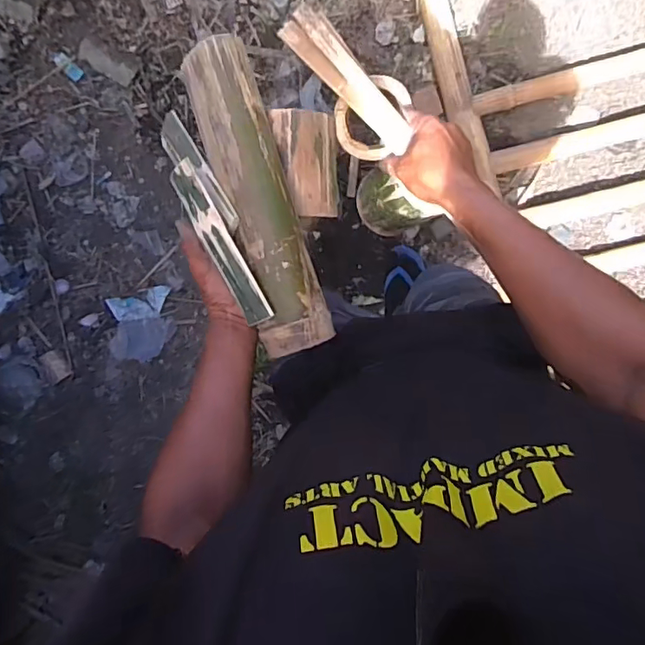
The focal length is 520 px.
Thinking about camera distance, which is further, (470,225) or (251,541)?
(470,225)

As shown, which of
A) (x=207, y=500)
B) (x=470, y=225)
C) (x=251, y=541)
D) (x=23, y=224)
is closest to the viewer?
(x=251, y=541)

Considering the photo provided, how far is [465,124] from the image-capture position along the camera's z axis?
1326 millimetres

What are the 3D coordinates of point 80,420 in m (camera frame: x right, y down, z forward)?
(-0.694, 0.282, 1.501)

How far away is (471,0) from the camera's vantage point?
140.6cm

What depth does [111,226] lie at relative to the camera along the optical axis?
152.1cm

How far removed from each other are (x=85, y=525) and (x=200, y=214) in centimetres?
130.1

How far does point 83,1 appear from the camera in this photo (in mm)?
1472

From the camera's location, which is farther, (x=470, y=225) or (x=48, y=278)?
(x=48, y=278)

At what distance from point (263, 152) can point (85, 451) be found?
4.198ft

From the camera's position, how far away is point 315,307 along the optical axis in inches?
20.19

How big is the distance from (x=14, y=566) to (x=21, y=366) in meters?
0.561

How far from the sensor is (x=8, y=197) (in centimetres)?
150.5

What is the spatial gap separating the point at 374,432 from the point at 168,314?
126.3 centimetres

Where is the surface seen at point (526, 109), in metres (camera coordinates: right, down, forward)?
(0.547, -0.570, 1.403)

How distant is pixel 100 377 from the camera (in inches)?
58.91

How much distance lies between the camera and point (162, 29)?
1.466 m

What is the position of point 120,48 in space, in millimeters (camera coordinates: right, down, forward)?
(-570, -770, 1474)

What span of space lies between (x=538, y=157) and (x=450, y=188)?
1020 millimetres

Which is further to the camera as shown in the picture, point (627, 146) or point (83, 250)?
point (83, 250)

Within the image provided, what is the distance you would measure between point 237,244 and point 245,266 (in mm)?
32

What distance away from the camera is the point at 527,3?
135.2 centimetres

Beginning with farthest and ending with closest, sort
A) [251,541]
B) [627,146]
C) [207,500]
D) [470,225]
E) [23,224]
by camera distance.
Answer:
1. [23,224]
2. [627,146]
3. [470,225]
4. [207,500]
5. [251,541]
